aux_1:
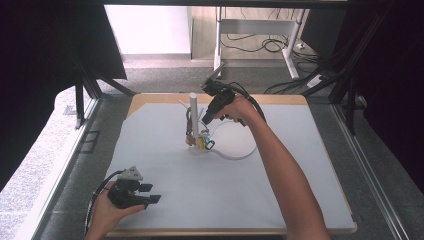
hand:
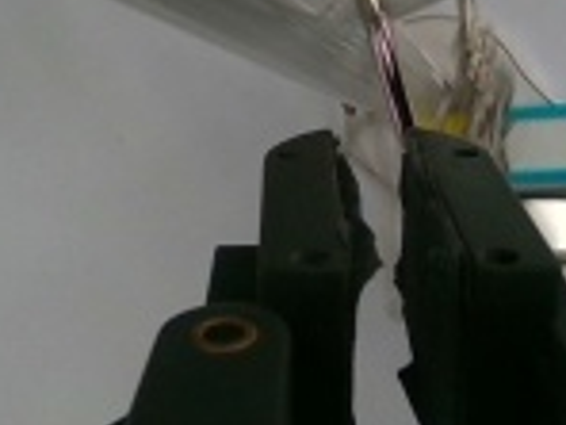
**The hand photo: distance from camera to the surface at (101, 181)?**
It's about 300 millimeters away.

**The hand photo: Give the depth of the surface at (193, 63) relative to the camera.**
Roughly 286 millimeters.

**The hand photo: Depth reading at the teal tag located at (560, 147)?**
Maybe 230 millimeters.

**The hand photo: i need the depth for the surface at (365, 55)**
Depth: 122 millimeters.

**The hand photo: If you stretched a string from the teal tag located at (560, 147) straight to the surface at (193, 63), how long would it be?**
Roughly 127 millimeters.

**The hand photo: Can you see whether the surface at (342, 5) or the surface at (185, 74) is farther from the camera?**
My answer is the surface at (185, 74).

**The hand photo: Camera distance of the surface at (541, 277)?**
Estimated at 75 millimeters.

